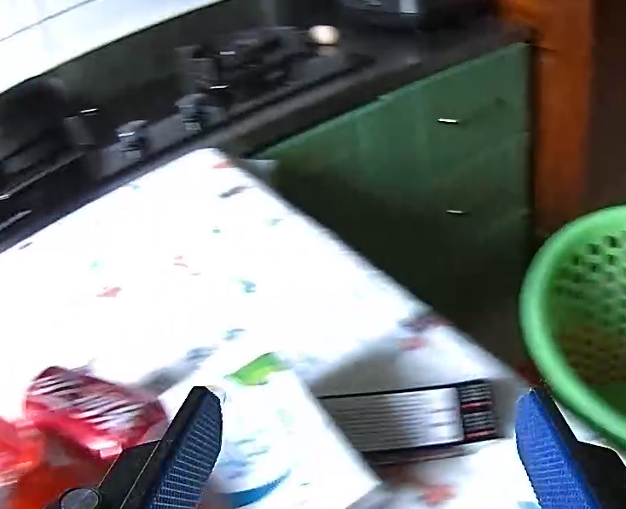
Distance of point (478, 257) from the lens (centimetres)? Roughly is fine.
122 cm

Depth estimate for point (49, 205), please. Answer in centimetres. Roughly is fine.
70 cm

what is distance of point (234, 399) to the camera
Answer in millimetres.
268 mm

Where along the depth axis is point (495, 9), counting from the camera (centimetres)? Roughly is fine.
106 cm

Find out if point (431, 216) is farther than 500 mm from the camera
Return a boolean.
True

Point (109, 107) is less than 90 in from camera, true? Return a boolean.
True

